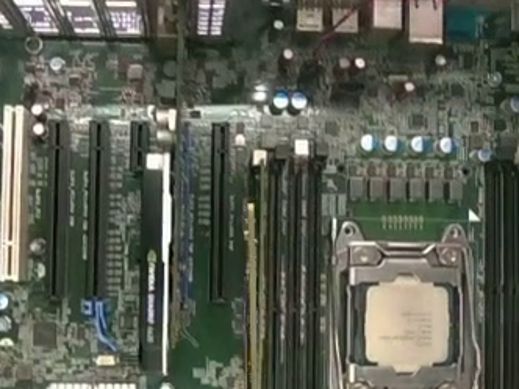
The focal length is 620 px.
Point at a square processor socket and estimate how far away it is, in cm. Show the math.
Location: (404, 349)
Opposite edges: (330, 321), (474, 321)
Span in the image = 474 − 330 = 144 px
True span ≈ 7.5 cm
Distance from the camera = focal length × true span / span in the image = 620 × 7.5 / 144 = 32.3 cm
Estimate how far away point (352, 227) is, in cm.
31.8
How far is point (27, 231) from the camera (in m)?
0.310
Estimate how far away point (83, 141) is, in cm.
31.5
